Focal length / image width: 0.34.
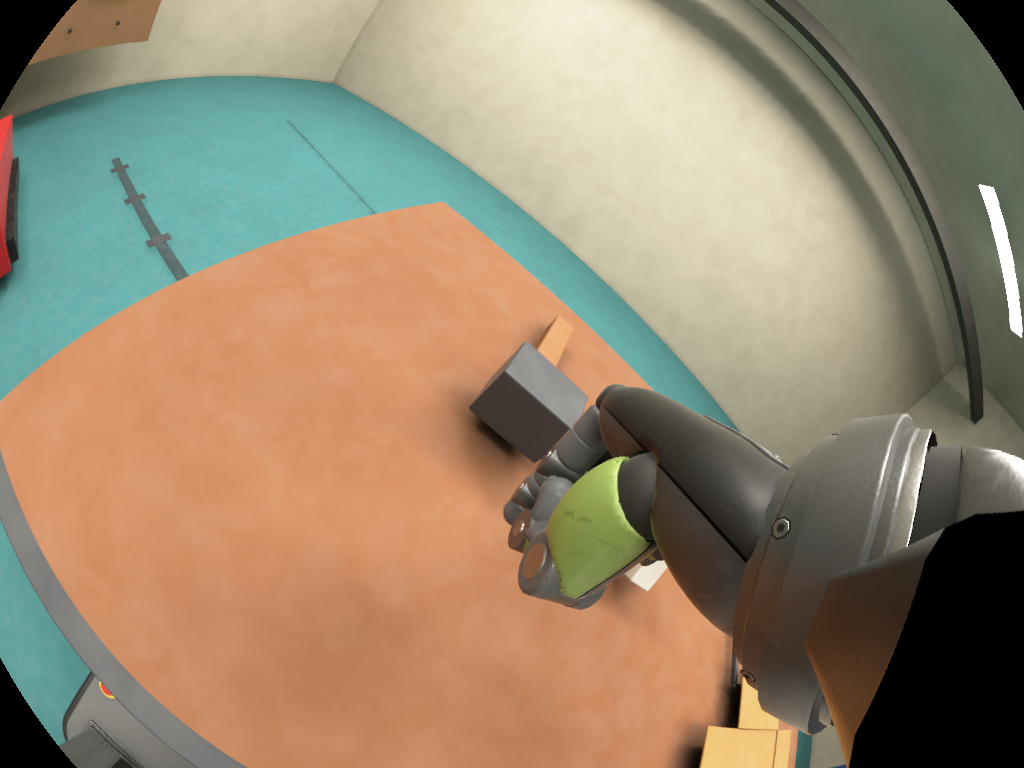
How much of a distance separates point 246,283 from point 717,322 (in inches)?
186.02

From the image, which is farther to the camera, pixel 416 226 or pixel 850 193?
pixel 850 193

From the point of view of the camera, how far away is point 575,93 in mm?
3034

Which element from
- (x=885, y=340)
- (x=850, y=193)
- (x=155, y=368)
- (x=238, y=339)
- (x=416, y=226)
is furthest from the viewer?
(x=885, y=340)

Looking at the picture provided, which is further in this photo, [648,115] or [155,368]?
[648,115]

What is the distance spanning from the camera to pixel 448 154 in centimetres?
385.8

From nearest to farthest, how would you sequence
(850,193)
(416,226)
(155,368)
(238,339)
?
(155,368) → (238,339) → (416,226) → (850,193)

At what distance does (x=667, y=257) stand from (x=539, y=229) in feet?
5.210

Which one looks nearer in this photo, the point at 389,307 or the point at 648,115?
the point at 389,307

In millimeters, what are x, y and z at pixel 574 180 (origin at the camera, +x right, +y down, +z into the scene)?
(744, -2424, 3641)

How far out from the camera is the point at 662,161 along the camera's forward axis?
3.173 metres

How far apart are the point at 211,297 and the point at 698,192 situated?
14.414ft

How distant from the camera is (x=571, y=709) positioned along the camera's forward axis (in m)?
0.185

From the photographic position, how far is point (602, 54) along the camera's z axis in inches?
104.27

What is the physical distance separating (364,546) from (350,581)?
0.025 meters

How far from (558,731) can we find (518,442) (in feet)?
0.802

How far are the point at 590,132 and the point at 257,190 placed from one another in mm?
3492

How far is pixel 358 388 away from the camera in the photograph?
0.256 meters

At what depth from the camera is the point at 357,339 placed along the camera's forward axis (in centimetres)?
28.2

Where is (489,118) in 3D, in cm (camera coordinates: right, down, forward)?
(-28.1, -331.2, 348.7)

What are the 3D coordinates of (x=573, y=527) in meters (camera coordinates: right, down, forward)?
(0.016, 0.038, 0.088)

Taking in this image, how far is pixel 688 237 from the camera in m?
3.535

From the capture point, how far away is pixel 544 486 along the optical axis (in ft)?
0.447
